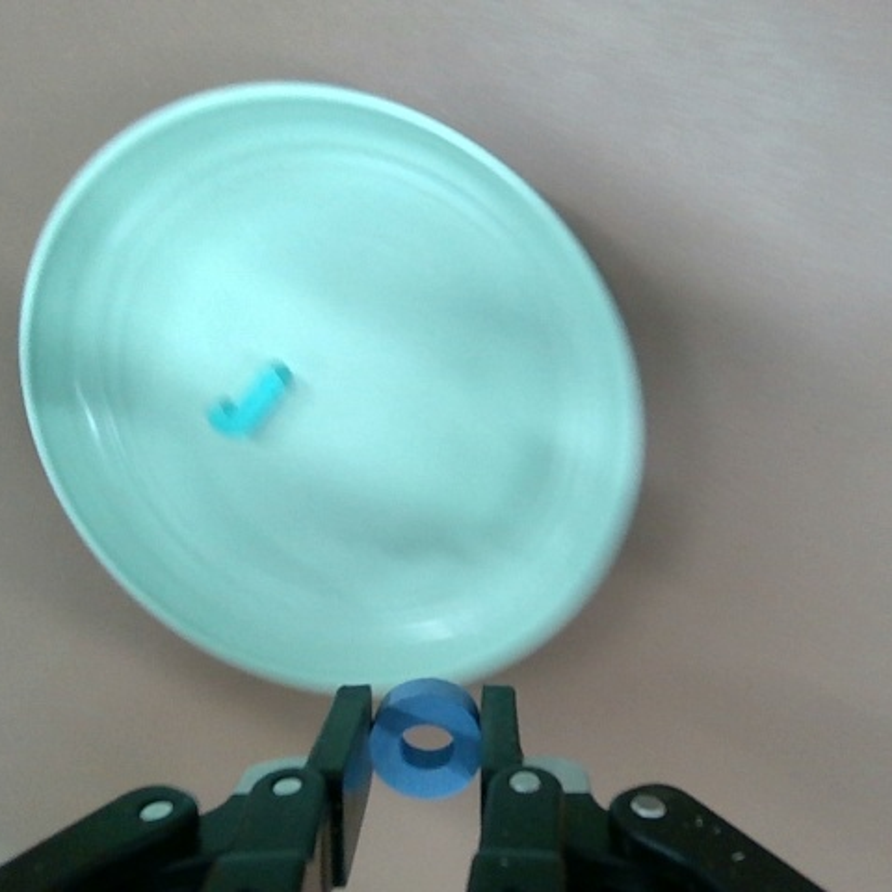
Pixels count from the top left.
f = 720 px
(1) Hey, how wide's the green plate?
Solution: 197mm
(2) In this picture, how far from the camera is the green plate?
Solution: 255mm
